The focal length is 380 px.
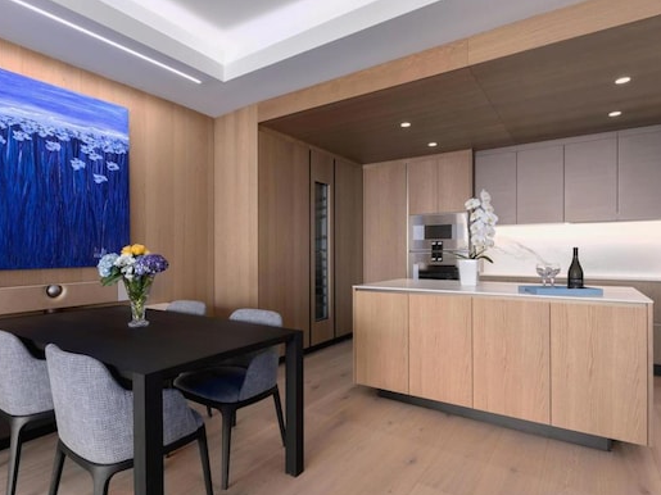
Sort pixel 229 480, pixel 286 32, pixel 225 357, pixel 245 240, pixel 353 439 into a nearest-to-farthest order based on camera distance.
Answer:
1. pixel 225 357
2. pixel 229 480
3. pixel 353 439
4. pixel 286 32
5. pixel 245 240

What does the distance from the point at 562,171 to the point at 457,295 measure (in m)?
2.58

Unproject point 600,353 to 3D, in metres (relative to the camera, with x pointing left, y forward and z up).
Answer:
(-1.56, 2.26, -0.62)

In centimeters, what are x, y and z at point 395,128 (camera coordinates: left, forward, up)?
(-66, 389, 120)

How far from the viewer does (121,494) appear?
1859mm

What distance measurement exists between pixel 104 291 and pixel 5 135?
1291mm

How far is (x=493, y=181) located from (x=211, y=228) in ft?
11.0

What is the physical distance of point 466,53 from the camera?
2.59 meters

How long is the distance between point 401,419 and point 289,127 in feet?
9.35

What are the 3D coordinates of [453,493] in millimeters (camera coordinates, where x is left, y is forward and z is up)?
(-610, 1900, -1221)

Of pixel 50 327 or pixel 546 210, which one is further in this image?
pixel 546 210

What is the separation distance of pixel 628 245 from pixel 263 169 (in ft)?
13.0

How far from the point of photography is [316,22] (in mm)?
2779

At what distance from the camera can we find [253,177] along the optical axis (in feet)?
12.4

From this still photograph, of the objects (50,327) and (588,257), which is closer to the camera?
(50,327)

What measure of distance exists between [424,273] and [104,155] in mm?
3738

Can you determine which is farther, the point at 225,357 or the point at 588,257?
the point at 588,257

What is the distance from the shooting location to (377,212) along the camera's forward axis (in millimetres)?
5304

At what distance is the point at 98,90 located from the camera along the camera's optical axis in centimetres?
314

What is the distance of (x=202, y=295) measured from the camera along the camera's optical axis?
3951 mm

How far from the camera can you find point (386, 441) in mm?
2405

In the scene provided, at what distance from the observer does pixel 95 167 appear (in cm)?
306

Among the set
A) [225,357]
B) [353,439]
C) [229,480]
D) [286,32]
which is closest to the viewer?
[225,357]
